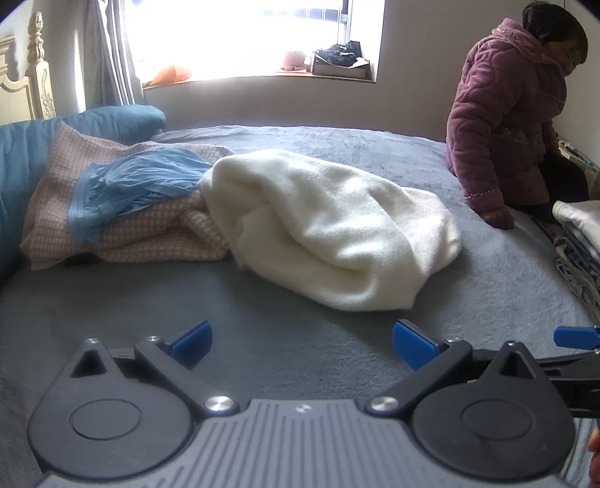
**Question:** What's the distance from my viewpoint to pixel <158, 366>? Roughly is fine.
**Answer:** The depth is 7 cm.

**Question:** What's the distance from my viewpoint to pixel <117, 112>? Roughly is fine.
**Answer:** The depth is 66 cm.

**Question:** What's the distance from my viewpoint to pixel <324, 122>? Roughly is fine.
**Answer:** The depth is 150 cm.

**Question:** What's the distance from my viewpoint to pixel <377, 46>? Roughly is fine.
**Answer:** The depth is 126 cm.

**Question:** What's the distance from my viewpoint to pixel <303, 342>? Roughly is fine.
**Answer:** The depth is 32 cm.

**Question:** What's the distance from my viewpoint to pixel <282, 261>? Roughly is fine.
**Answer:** The depth is 38 cm.

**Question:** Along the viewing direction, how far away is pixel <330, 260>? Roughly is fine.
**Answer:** It's 37 cm away.

